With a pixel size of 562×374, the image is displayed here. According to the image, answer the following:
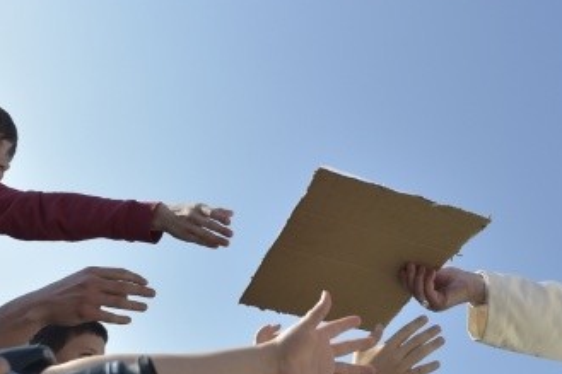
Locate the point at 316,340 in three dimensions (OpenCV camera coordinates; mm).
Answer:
(94, 398, 1926)

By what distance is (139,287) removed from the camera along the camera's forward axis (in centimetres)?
267

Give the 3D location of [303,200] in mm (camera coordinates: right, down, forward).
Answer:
(80, 51, 2545)

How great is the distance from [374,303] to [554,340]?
1.00 meters

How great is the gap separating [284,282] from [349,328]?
808 mm

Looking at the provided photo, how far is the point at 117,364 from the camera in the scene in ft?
3.61

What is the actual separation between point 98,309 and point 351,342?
96 cm

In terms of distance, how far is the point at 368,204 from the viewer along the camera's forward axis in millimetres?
2597

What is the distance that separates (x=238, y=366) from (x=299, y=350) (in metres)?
0.19

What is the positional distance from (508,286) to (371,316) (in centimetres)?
80

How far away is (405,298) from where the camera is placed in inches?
120

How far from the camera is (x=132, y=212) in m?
3.07

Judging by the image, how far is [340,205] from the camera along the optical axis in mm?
2581

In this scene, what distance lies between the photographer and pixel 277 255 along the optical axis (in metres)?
2.73

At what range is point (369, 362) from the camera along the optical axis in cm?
243

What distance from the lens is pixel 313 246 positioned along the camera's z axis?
8.91ft

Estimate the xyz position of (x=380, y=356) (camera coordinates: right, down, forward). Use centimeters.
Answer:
(33, 56, 242)
